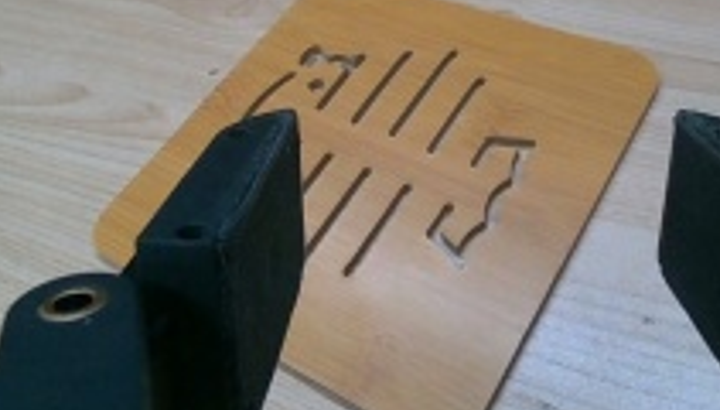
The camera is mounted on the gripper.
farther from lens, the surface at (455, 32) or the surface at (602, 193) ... The surface at (455, 32).
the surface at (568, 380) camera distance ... 18 cm.
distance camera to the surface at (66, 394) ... 6 cm.
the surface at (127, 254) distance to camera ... 24 cm.
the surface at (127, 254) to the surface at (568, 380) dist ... 14 cm.
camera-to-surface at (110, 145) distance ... 27 cm.
